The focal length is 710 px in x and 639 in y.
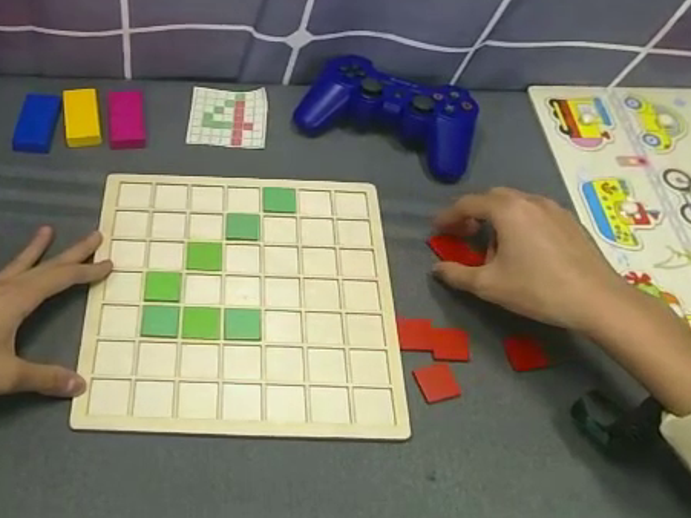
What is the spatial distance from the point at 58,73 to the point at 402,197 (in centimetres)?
33.3

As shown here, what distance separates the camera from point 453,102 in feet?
2.02

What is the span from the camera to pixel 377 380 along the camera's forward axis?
517 millimetres

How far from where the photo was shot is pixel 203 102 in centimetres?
61.4

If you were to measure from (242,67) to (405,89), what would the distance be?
149mm

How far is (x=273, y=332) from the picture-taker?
1.701ft

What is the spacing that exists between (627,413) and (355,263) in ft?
0.66

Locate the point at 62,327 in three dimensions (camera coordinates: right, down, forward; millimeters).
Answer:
(-199, 55, 487)

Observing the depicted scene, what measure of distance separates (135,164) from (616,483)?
0.42 m

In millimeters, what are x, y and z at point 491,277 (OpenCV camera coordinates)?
(95, 11, 501)

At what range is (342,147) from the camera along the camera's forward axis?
62.2 cm

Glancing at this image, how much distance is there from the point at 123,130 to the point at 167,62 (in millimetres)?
87

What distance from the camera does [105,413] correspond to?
0.47m

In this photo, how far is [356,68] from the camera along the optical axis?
24.39 inches

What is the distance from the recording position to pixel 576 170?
2.137 feet

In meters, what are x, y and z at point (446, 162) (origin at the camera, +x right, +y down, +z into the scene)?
(0.084, -0.091, 0.614)

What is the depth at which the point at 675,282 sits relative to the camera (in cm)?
60.6

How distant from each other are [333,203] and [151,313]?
18.0 cm
